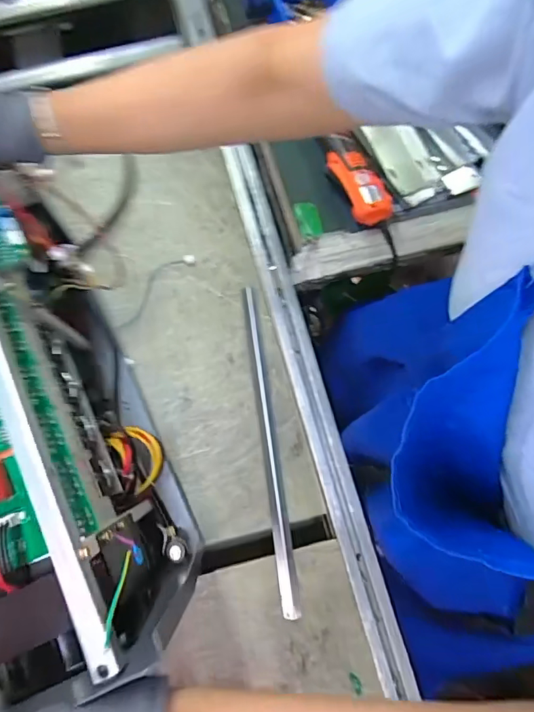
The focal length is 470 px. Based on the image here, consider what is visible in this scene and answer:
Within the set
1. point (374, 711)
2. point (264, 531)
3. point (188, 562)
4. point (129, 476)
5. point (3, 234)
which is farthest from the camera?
point (264, 531)

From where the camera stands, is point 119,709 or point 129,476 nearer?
point 119,709

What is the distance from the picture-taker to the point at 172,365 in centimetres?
61.3

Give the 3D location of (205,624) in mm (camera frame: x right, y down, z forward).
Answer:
(-77, 316, 550)

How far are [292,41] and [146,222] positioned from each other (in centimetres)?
38.1

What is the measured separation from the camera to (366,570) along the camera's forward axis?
595mm

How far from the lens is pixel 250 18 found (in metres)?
0.711

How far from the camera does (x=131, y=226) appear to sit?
0.646m

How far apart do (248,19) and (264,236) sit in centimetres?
35.2

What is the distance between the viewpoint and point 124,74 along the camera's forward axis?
1.117ft

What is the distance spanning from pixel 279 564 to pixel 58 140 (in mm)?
513

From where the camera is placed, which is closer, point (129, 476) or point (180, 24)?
point (129, 476)

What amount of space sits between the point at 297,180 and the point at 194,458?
15.58 inches

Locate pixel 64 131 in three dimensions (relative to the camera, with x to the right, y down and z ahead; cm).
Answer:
(-16.1, -17.6, 34.5)

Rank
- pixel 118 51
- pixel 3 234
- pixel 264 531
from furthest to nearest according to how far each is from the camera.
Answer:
pixel 118 51, pixel 264 531, pixel 3 234

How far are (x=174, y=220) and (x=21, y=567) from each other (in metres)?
0.490

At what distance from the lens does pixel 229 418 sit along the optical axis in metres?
0.602

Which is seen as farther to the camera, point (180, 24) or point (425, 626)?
point (180, 24)

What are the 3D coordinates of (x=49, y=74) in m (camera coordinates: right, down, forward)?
(-0.358, -0.458, 0.710)

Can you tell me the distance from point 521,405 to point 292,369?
38.3 centimetres

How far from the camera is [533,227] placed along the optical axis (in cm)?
23.5

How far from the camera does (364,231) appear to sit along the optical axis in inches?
25.56

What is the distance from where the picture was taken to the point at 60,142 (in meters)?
0.350
